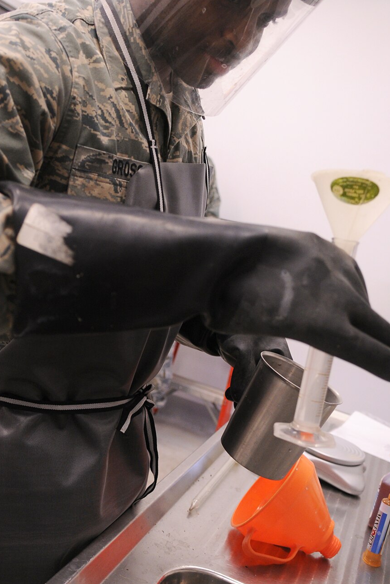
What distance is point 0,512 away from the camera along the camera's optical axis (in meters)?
0.96

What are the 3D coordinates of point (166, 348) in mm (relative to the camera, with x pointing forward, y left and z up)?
(1093, 54, -106)

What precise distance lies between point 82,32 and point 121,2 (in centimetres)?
11

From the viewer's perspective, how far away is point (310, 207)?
13.4 ft

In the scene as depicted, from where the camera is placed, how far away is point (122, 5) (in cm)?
102

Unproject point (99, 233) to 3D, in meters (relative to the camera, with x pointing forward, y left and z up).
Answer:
(0.60, 0.10, 0.06)

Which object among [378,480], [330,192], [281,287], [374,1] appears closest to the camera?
[281,287]

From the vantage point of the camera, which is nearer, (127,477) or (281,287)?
(281,287)

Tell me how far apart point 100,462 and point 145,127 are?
0.59 metres

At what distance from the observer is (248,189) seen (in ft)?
13.9

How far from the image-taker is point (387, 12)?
3.87 m

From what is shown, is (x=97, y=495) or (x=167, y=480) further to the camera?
(x=167, y=480)

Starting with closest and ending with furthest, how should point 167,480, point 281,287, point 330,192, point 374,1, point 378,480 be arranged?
point 281,287, point 330,192, point 167,480, point 378,480, point 374,1

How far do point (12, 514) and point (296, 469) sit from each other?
51cm

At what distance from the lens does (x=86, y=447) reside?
3.27ft

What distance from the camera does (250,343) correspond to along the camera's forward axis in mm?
1243

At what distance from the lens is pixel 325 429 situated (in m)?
1.96

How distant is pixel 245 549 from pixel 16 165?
2.56 feet

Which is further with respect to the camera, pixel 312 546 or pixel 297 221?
pixel 297 221

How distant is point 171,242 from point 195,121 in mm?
677

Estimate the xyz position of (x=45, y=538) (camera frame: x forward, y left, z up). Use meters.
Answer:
(0.99, 0.26, -0.43)

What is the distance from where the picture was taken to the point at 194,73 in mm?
1077

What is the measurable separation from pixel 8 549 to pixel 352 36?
3883mm
